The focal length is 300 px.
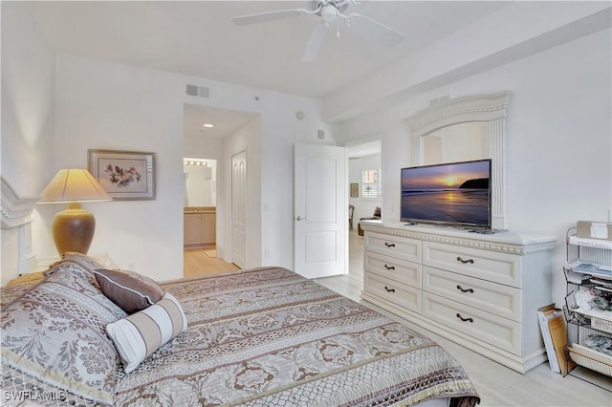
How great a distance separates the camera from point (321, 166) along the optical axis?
4688 millimetres

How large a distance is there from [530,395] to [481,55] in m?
2.59

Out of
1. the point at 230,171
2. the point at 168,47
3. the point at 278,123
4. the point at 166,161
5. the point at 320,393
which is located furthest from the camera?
the point at 230,171

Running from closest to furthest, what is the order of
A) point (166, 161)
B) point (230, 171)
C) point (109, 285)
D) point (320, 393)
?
point (320, 393) → point (109, 285) → point (166, 161) → point (230, 171)

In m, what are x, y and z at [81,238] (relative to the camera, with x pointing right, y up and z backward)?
(-1.93, -0.30, -2.62)

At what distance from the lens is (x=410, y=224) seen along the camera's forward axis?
3.33 meters

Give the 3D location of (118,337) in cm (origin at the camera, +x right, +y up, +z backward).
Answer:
(-66, -47, -107)

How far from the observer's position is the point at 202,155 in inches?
236

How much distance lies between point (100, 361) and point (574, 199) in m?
3.07

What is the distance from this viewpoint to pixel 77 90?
3.32 meters

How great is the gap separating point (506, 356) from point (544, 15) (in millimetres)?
2514

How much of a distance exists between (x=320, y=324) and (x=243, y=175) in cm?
392

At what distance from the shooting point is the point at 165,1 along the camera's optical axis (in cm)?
236

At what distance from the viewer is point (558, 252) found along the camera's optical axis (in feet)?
7.87

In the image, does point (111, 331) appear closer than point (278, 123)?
Yes

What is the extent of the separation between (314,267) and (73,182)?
124 inches

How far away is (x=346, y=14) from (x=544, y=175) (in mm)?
2111

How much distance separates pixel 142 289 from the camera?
1.32 meters

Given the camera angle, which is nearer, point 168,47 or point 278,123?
point 168,47

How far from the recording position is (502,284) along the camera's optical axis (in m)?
2.29

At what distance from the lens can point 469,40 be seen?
2.71 m

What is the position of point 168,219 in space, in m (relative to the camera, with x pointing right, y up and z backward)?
(-1.70, -0.20, -3.78)

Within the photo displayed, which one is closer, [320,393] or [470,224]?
[320,393]
